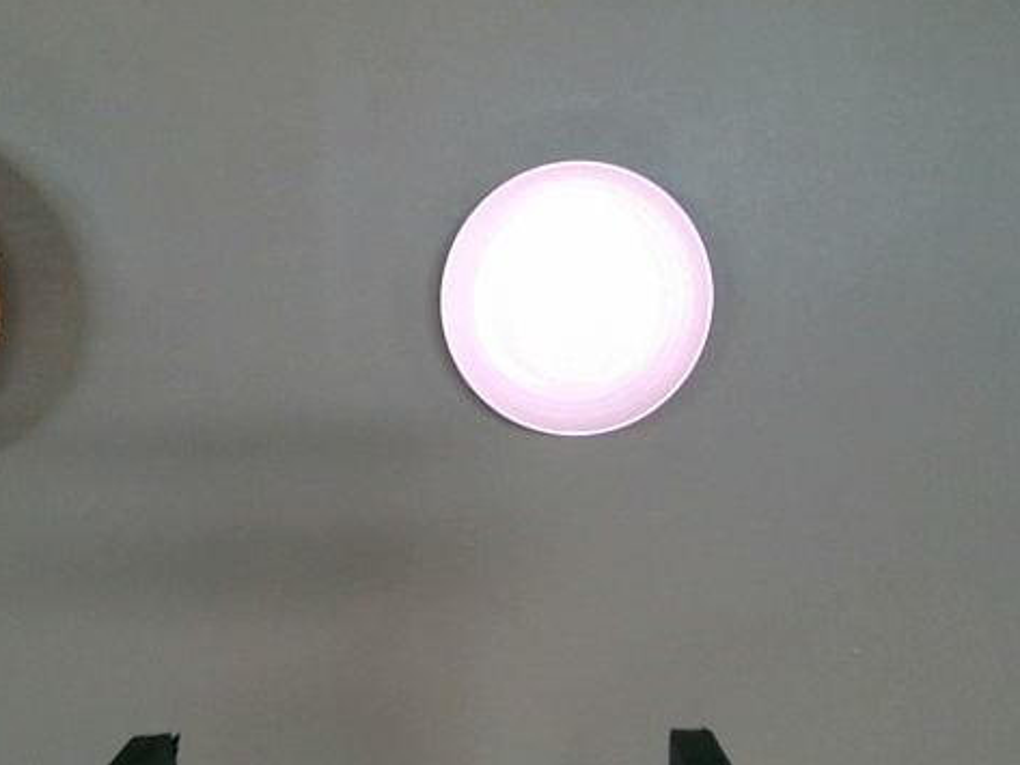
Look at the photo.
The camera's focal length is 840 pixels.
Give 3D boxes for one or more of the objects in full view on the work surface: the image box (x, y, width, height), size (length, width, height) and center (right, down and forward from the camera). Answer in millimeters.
1. pink plate: [440, 162, 274, 273]; [194, 193, 19]; [49, -60, 629] mm

